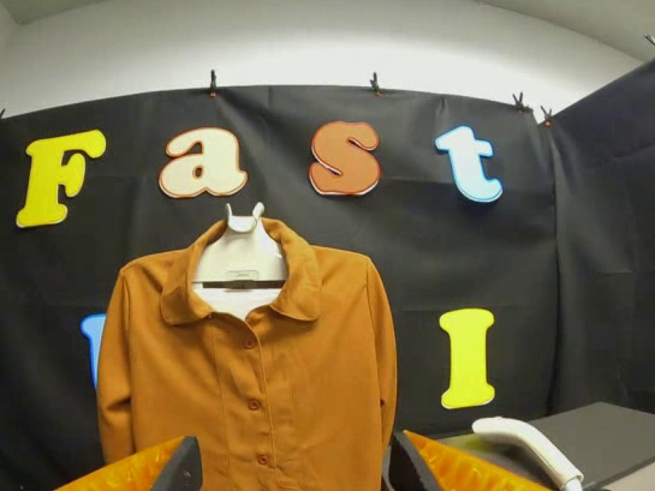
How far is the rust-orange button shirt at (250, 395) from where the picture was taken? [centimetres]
Around 47.7 cm.

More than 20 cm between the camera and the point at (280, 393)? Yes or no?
Yes.

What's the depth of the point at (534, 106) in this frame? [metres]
Around 1.309 m.

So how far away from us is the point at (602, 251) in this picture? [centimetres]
Around 101.7 cm.

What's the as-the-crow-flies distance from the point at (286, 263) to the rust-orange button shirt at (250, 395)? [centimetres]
Around 22.2 cm.

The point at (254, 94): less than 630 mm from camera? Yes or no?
No.

